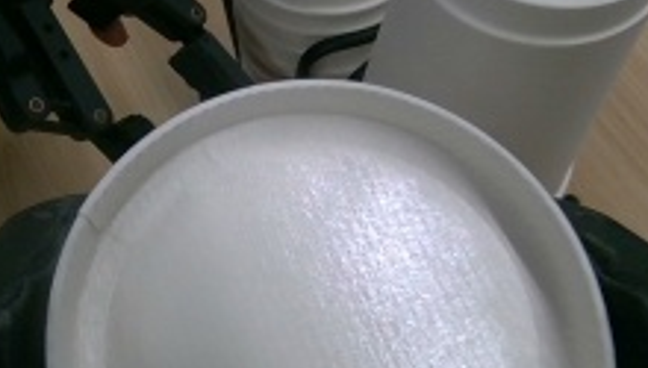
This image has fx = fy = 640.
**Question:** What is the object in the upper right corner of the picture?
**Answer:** It is a white, cup-shaped container.

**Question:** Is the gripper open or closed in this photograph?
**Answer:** The gripper is open, with its two sides spread apart.

**Question:** Estimate the camera's range to the point at (x=378, y=351).
**Answer:** Roughly 7.5 cm.

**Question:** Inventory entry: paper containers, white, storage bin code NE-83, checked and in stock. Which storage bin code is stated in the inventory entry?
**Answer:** NE-83

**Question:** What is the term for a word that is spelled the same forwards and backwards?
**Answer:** Such a word is called a palindrome.

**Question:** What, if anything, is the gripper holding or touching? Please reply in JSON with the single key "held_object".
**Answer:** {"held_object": "white round paper cup"}

**Question:** I want to know how far the point at (x=134, y=360) is from the camera.
**Answer:** 7.1 cm, roughly.

**Question:** Please report the distance between the lens and the point at (x=7, y=192).
**Answer:** I'd say 37.5 cm.

**Question:** Depth reading at the upside-down paper cup located at (x=331, y=337)?
**Answer:** Somewhere near 7.4 cm.

